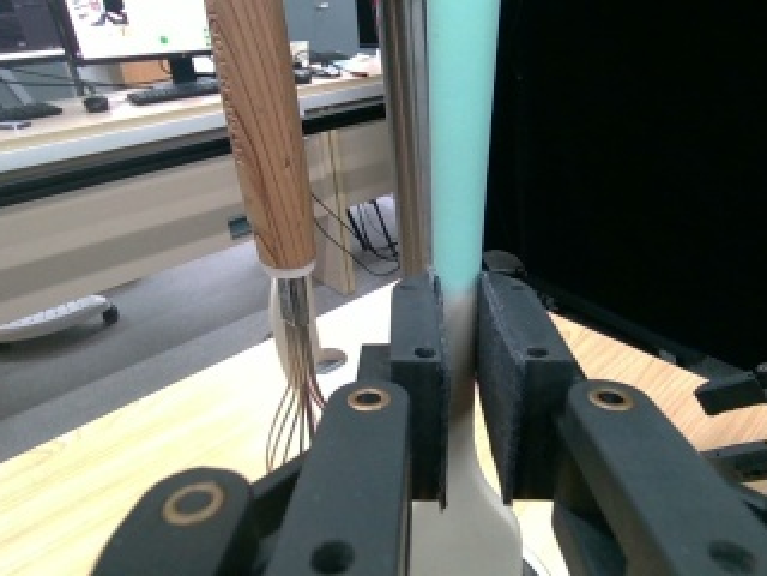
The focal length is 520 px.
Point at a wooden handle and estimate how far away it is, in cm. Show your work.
Position in the image: (252, 58)
Endpoints: (231, 138), (299, 128)
Size in pixels = √((299 − 231)² + (138 − 128)²) = 69 px
Actual size ≈ 1.8 cm
Distance = focal length × actual size / size in pixels = 520 × 1.8 / 69 = 13.6 cm
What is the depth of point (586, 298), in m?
1.18
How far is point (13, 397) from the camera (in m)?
1.48
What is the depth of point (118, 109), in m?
1.36
